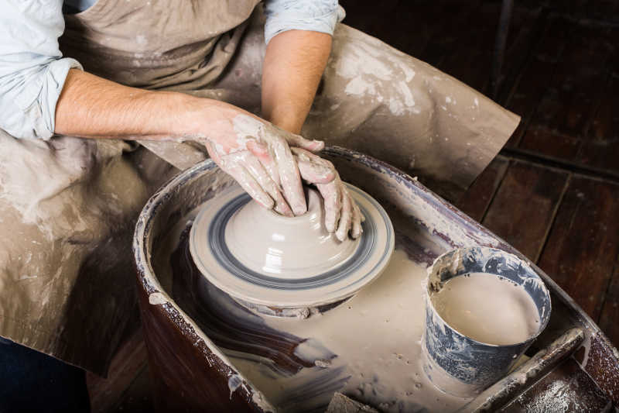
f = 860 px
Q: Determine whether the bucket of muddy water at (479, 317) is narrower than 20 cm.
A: yes
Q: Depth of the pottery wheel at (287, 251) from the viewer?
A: 119.3 cm
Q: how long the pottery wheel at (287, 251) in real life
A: 27.9 cm
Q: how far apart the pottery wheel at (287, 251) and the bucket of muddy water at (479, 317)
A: 27.4 cm
